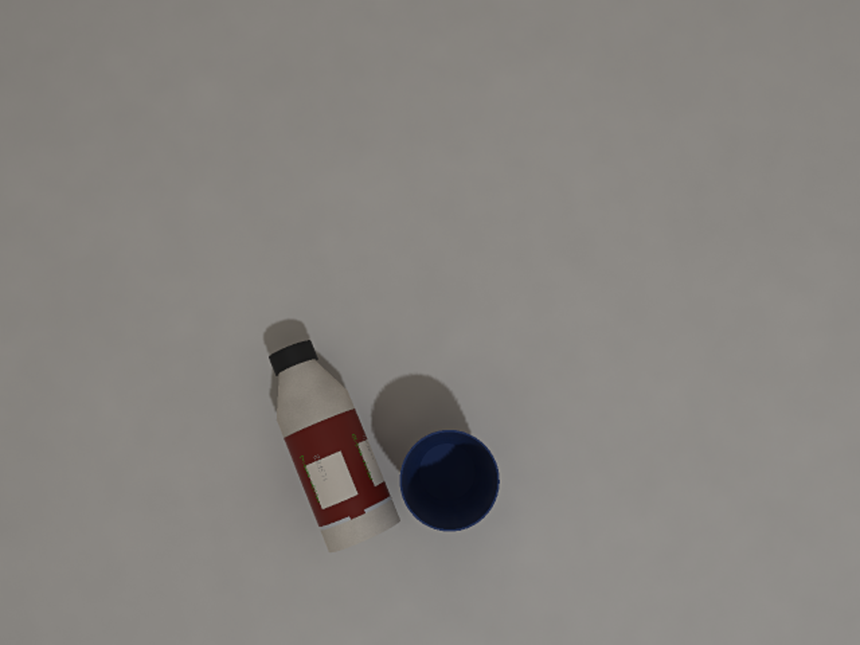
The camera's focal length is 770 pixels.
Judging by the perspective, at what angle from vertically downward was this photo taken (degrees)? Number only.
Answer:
7
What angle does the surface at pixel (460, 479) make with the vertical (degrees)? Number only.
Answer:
90
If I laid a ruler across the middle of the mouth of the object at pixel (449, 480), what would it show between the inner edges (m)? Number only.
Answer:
0.06
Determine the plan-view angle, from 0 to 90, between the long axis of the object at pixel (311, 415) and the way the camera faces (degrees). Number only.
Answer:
23
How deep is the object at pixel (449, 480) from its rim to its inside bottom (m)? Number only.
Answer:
0.07
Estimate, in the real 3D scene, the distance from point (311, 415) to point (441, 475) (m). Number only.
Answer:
0.10
